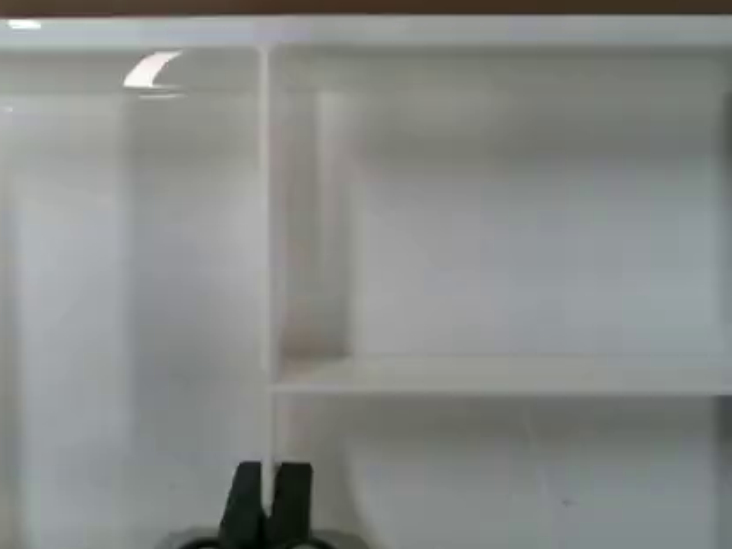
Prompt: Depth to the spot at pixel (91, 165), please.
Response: about 16.5 centimeters

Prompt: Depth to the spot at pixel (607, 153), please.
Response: about 17.2 centimeters

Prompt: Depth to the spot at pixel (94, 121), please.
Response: about 16.3 centimeters

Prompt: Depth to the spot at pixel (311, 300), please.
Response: about 17.1 centimeters

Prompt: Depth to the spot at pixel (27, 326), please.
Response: about 16.6 centimeters

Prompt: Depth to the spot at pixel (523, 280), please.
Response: about 17.5 centimeters

